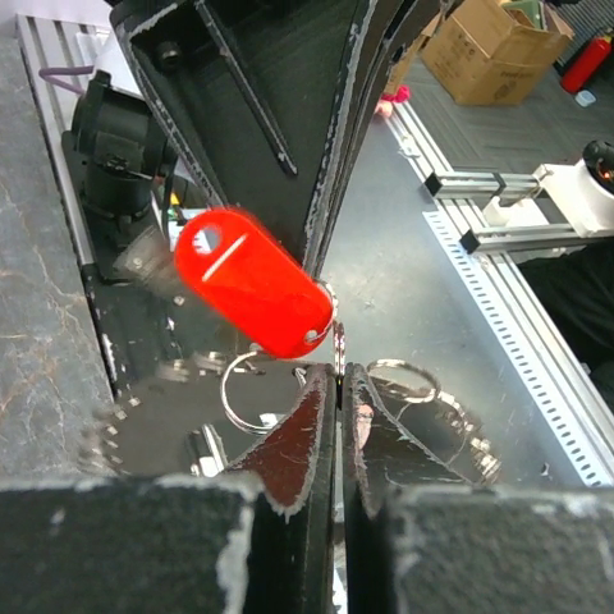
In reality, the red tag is 22 millimeters wide.
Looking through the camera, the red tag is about 136 millimeters away.
